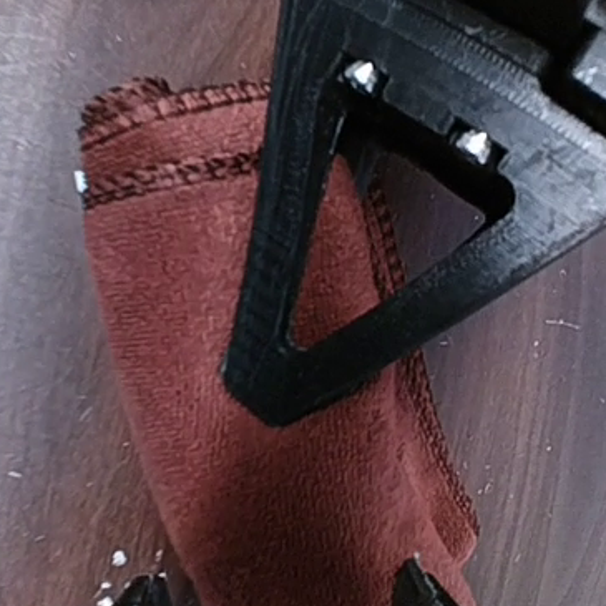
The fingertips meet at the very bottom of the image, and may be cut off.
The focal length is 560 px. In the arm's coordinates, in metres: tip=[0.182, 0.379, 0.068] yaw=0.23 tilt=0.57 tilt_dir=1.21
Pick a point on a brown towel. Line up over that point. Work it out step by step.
Brown towel: at (294, 522)
Spot straight below the gripper: (255, 568)
Error right in the picture: about 0.007 m
Error up in the picture: about 0.012 m
Picture right, in the arm's axes = (cos(yaw), sin(yaw)) = (cos(0.23), sin(0.23)) = (0.974, 0.228)
Picture up, in the arm's axes = (-sin(yaw), cos(yaw)) = (-0.228, 0.974)
Move = error right * picture right + error up * picture up = 0.007 * (0.974, 0.228) + 0.012 * (-0.228, 0.974) = (0.004, 0.013) m
Target = tip + move = (0.182, 0.379) + (0.004, 0.013) = (0.186, 0.392) m
Length of the move = sqrt(0.004^2 + 0.013^2) = 0.014 m
Already lined up (within 0.02 m)? 0.014 < 0.02, so yes
